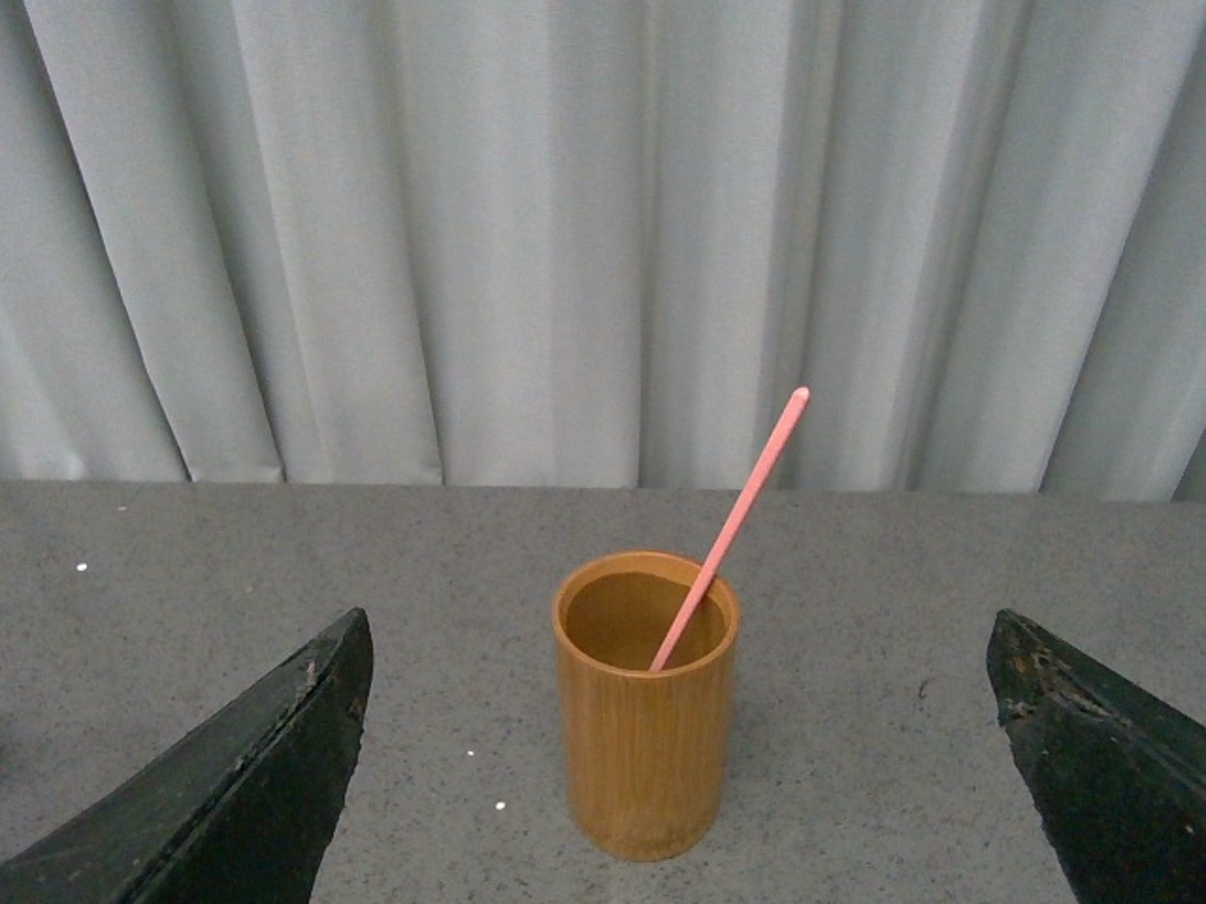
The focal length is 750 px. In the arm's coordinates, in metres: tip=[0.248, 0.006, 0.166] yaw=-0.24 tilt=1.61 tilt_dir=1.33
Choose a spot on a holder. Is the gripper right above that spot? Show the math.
Holder: pixel (647, 701)
Going straight down, the gripper lands: below the picture
Offset right in the picture ≈ 0.005 m
Offset up in the picture ≈ 0.146 m
Picture right, in the arm's axes = (cos(yaw), sin(yaw)) = (cos(-0.24), sin(-0.24)) = (0.971, -0.238)
Picture up, in the arm's axes = (-sin(yaw), cos(yaw)) = (0.238, 0.971)
Move = offset right · picture right + offset up · picture up = 0.005 · (0.971, -0.238) + 0.146 · (0.238, 0.971) = (0.040, 0.141) m
Target = tip + move = (0.248, 0.006) + (0.040, 0.141) = (0.288, 0.147) m
Length of the move = √(0.040² + 0.141²) = 0.147 m
Lined up (within 0.02 m)? 0.147 ≥ 0.02, so no
